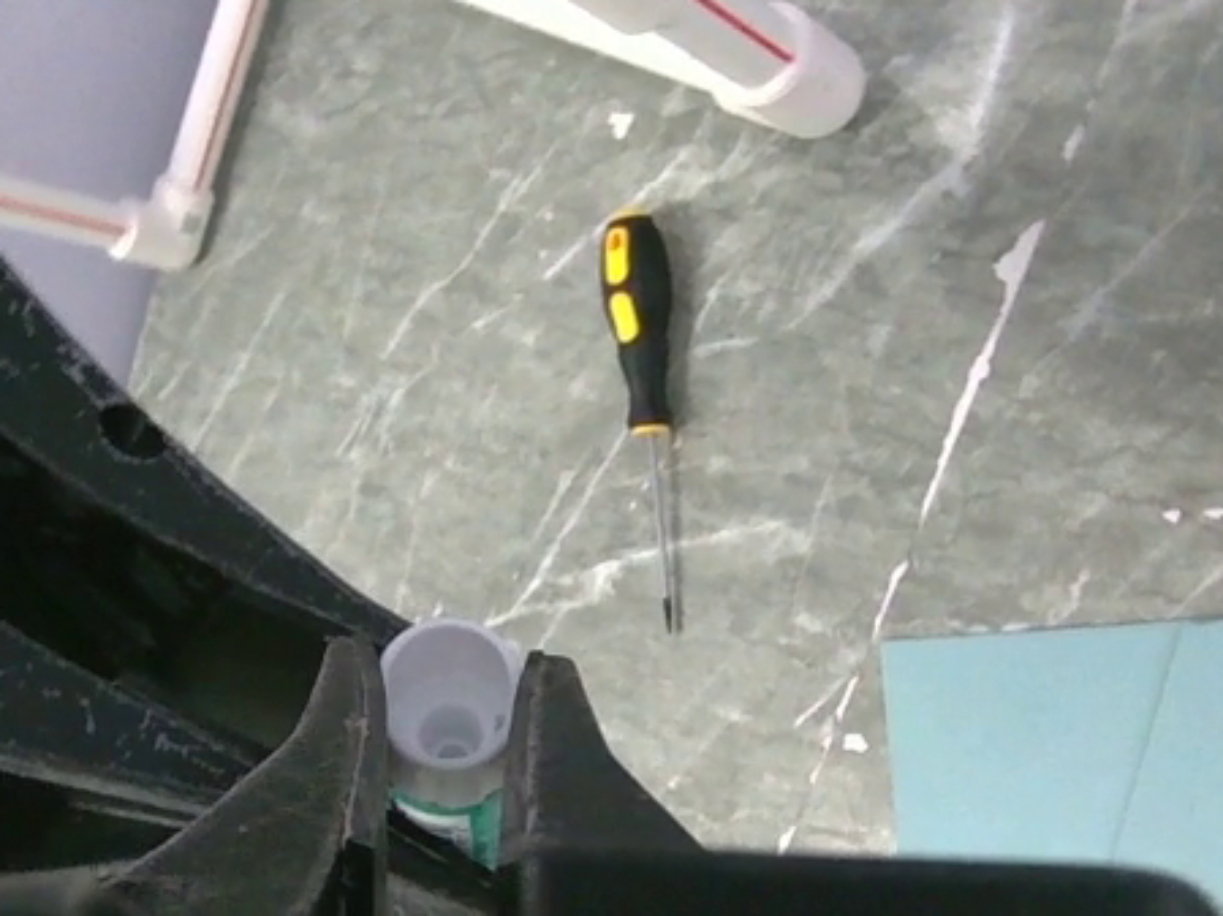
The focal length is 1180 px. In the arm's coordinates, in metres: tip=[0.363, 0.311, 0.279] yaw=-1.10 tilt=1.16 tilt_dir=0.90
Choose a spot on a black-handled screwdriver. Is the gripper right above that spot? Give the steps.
Black-handled screwdriver: pixel (634, 265)
Spot straight below the gripper: (1138, 664)
Error right in the picture ≈ -0.159 m
Error up in the picture ≈ 0.147 m
Picture right, in the arm's axes = (cos(yaw), sin(yaw)) = (cos(-1.10), sin(-1.10)) = (0.454, -0.891)
Picture up, in the arm's axes = (-sin(yaw), cos(yaw)) = (0.891, 0.454)
Move = error right × picture right + error up × picture up = -0.159 × (0.454, -0.891) + 0.147 × (0.891, 0.454) = (0.059, 0.208) m
Target = tip + move = (0.363, 0.311) + (0.059, 0.208) = (0.422, 0.519) m
Distance to move = √(0.059² + 0.208²) = 0.216 m
Lined up (within 0.02 m)? 0.216 ≥ 0.02, so no
